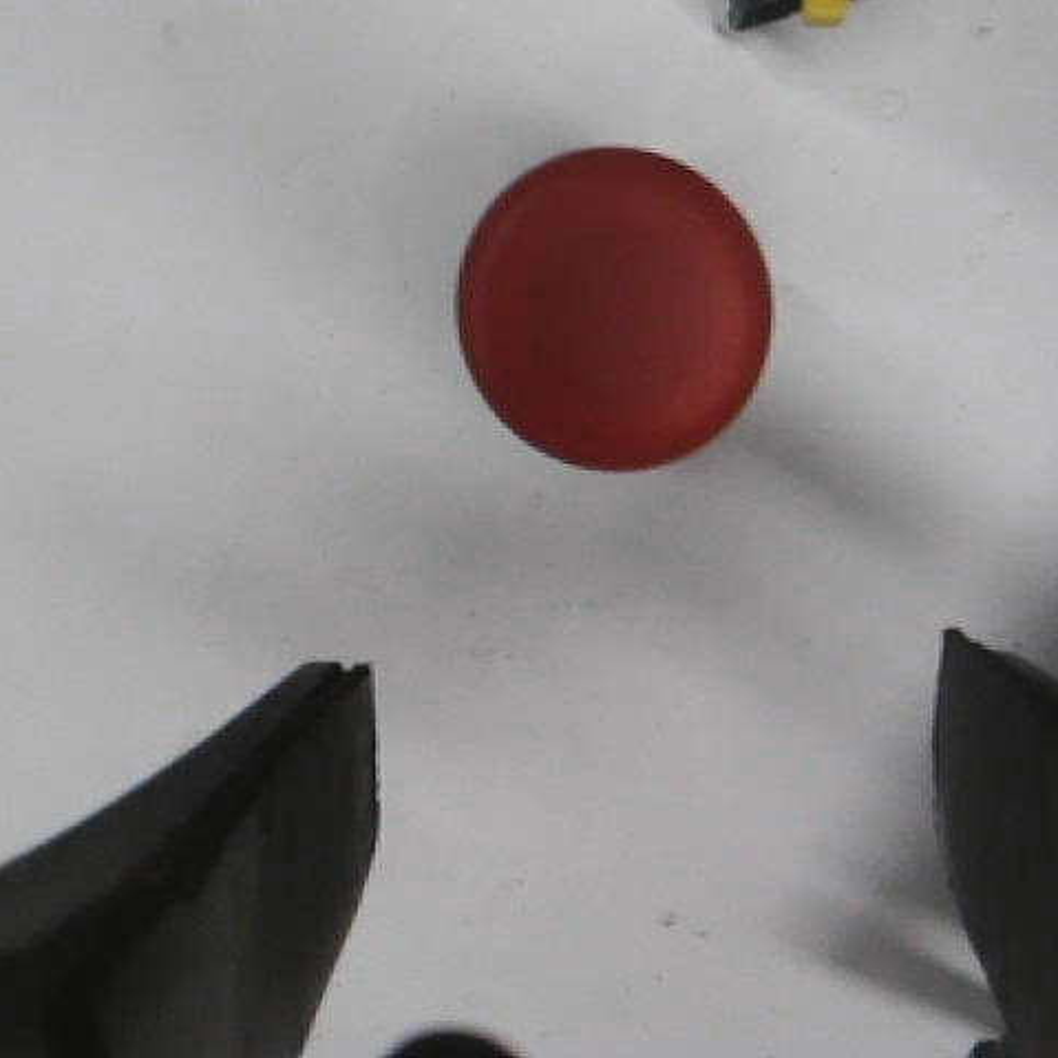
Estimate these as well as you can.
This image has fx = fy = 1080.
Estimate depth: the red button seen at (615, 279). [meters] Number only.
0.129
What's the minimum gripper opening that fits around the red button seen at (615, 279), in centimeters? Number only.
3.8
